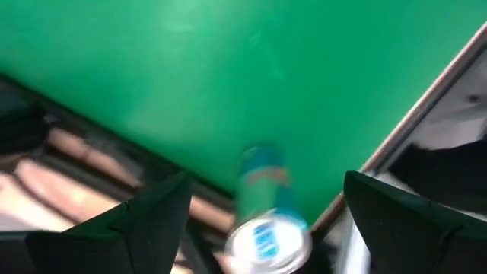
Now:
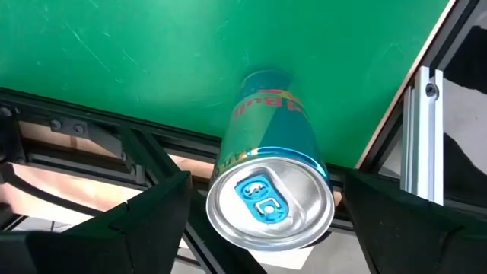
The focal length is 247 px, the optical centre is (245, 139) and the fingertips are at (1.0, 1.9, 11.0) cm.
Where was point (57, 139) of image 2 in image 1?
[71, 150]
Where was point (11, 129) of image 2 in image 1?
[42, 133]
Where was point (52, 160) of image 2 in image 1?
[61, 166]
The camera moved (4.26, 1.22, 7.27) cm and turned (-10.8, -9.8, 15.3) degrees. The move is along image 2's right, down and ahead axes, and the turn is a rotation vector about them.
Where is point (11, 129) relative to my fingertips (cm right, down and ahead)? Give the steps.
In image 1: (42, 133)
Lens distortion: small
With the camera's turn undone = (42, 133) rotated by (10.8, 9.8, -15.3) degrees = (103, 133)
Shift in x = 103 − 11 = 92 px
Pixels from centre = 103 − 245 = -142 px
Depth = (focal length × move right − pixels from centre × move ahead) / shift = (247 × 4.26 − (-142) × 7.27) / 92 = (1052.22 − (-1032.34)) / 92 = 2084.56 / 92 = 22.7 cm
Right of the camera ≈ -21.9 cm
Down from the camera ≈ -0.9 cm
From the fingertips = (right, down, depth) − fingertips = (-21.9, -0.9, 22.7) − (1.0, 1.9, 11.0) = (-22.9, -2.8, 11.7) cm
Is that point where the fingertips would close? no
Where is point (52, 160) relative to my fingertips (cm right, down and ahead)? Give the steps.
In image 1: (61, 166)
Lens distortion: small
With the camera's turn undone = (61, 166) rotated by (10.8, 9.8, -15.3) degrees = (128, 156)
Shift in x = 128 − 52 = 76 px
Pixels from centre = 128 − 245 = -117 px
Depth = (focal length × move right − pixels from centre × move ahead) / shift = (247 × 4.26 − (-117) × 7.27) / 76 = (1052.22 − (-850.59)) / 76 = 1902.81 / 76 = 25.0 cm
Right of the camera ≈ -19.8 cm
Down from the camera ≈ 2.2 cm
From the fingertips = (right, down, depth) − fingertips = (-19.8, 2.2, 25.0) − (1.0, 1.9, 11.0) = (-20.8, 0.3, 14.0) cm
Is that point where the fingertips would close? no
